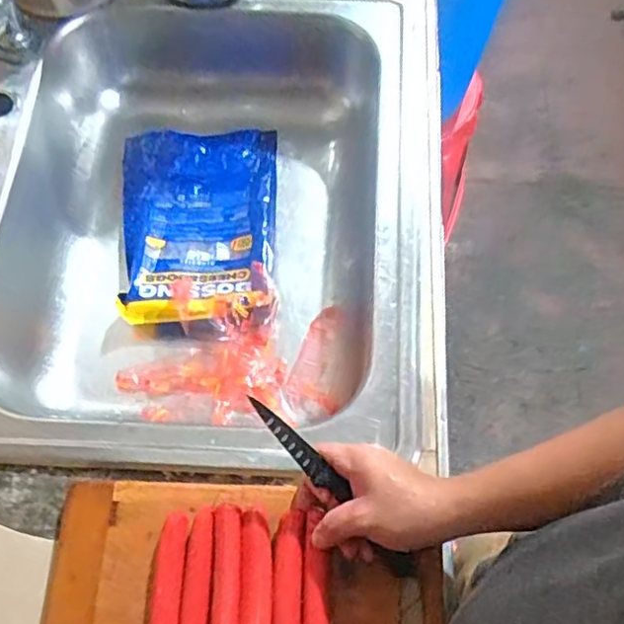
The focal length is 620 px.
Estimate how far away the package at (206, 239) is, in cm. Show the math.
Endpoints: (194, 133), (194, 321)
Actual span ≈ 24.4 cm
Span in pixels = 321 - 133 = 188 px
Depth = focal length · actual span / span in pixels = 620 · 24.4 / 188 = 80.5 cm
